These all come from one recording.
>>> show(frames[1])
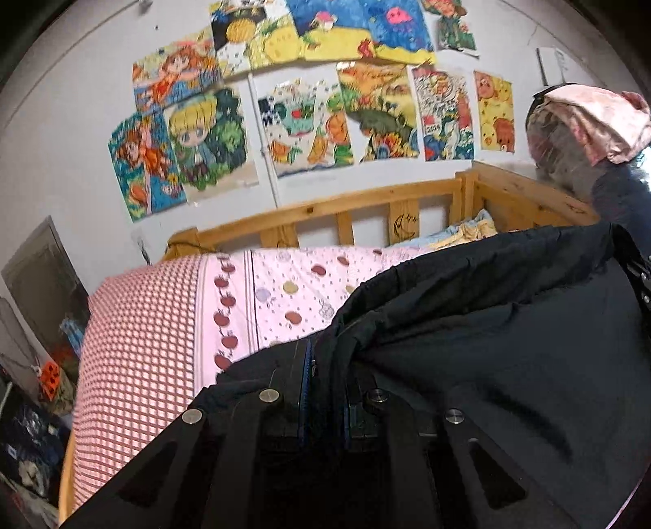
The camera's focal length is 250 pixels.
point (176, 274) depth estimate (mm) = 284
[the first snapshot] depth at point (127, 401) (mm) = 172
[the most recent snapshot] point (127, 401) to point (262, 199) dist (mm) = 692
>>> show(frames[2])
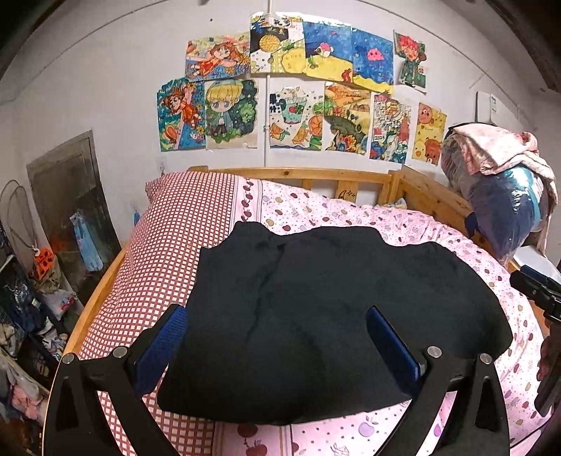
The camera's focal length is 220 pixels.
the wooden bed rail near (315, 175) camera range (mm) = 970
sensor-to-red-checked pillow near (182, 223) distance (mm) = 364
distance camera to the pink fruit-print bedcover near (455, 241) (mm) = 467
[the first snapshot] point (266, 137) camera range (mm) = 647
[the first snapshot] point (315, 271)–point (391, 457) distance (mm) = 302
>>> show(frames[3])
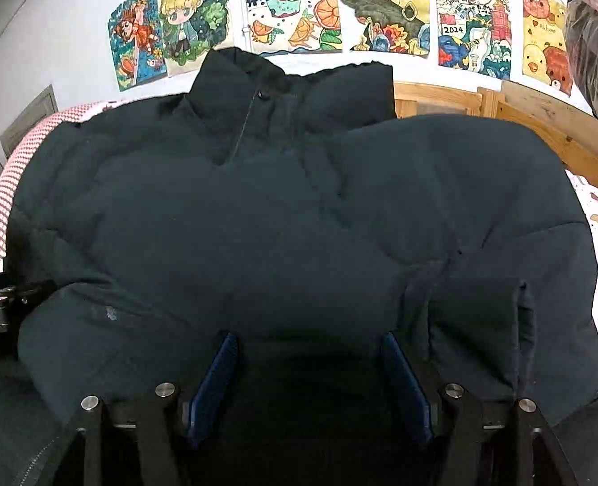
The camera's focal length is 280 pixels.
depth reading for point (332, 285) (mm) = 131
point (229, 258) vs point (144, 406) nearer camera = point (144, 406)
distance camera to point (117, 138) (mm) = 212
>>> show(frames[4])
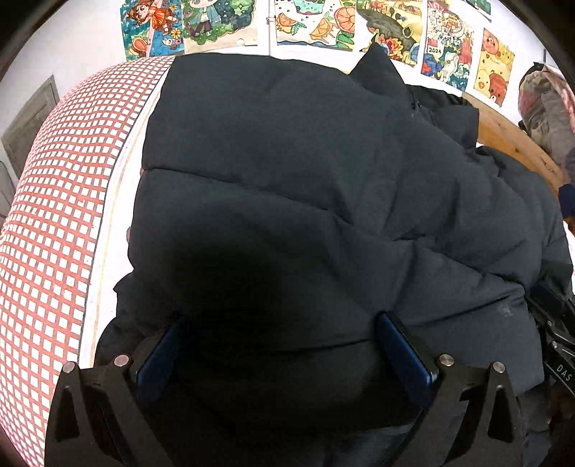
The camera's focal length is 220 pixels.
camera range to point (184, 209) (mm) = 98
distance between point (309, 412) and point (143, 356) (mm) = 80
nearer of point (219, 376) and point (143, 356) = point (143, 356)
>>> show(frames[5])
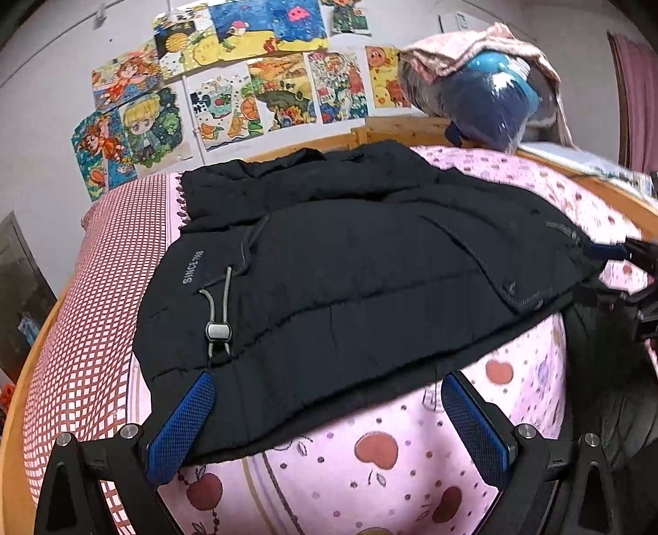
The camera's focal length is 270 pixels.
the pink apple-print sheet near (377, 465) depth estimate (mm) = 94
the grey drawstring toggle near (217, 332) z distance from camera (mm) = 126
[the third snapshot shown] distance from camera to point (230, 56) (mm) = 248
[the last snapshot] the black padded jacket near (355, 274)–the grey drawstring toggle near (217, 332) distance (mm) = 78
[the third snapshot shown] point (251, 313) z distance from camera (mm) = 129
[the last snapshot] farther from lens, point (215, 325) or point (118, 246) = point (118, 246)
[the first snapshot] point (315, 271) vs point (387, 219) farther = point (387, 219)
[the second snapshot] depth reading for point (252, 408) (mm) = 136
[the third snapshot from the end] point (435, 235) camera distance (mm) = 139
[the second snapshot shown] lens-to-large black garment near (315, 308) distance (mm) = 200
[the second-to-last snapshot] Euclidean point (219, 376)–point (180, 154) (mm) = 115
